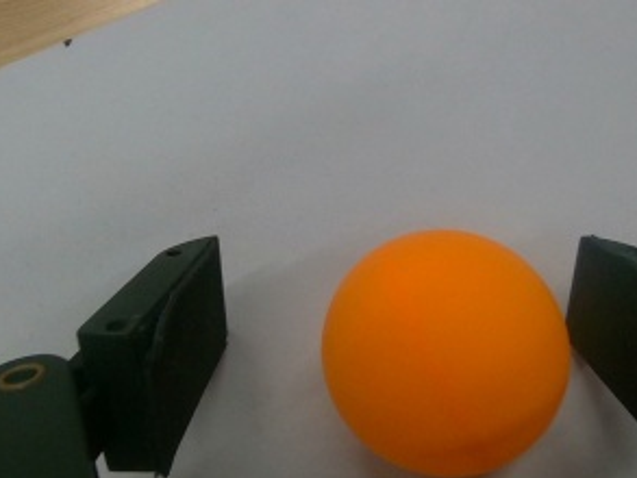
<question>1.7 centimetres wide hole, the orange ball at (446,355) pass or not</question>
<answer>No</answer>
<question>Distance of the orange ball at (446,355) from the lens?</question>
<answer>6.8 centimetres</answer>
